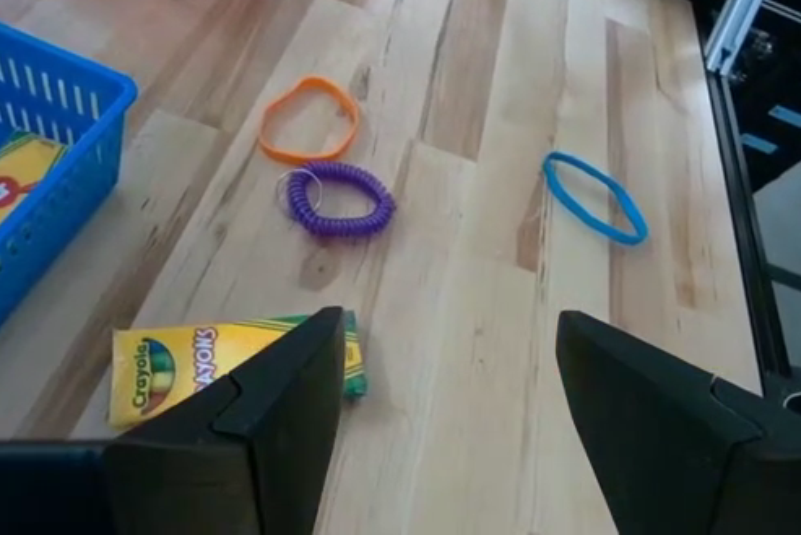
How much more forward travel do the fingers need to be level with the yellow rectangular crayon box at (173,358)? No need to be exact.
7 centimetres
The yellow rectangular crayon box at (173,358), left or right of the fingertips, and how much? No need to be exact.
10 centimetres left
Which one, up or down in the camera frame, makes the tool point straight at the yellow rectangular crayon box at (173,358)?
down
